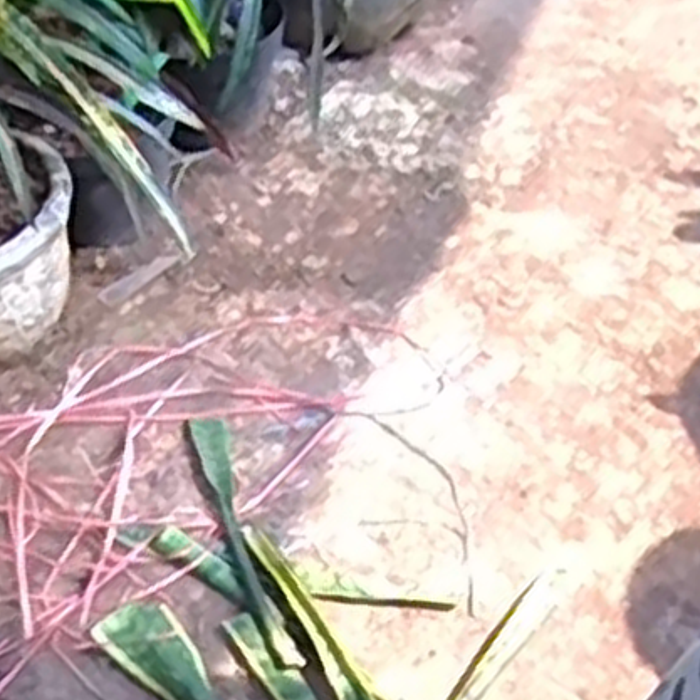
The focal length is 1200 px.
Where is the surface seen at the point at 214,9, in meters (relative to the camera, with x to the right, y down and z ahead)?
(-0.119, -0.294, 1.054)

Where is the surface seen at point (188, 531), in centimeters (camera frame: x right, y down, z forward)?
(-12.6, 14.2, 92.7)

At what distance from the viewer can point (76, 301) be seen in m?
1.092

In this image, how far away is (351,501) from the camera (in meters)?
0.968

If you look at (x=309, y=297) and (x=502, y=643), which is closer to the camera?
(x=502, y=643)

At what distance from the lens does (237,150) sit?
49.37 inches

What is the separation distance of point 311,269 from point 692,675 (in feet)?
2.512

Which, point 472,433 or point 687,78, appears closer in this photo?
point 472,433

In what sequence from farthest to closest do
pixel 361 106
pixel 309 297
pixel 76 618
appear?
pixel 361 106, pixel 309 297, pixel 76 618

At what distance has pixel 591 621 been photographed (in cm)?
91.5

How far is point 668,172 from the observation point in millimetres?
1293

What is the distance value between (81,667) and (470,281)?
52.2 centimetres

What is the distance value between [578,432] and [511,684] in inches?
9.92

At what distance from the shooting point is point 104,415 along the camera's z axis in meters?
1.001

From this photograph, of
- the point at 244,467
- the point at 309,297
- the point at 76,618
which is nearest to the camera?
the point at 76,618

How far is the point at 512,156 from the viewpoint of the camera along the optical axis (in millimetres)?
1283

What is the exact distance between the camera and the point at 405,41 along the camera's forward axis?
1.425 meters

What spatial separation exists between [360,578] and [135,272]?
1.254 ft

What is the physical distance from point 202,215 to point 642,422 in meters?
0.466

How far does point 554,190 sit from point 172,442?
50.3cm

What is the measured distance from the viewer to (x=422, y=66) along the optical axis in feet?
4.615

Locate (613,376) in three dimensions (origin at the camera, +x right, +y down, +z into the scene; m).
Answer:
(0.234, 0.025, 1.086)
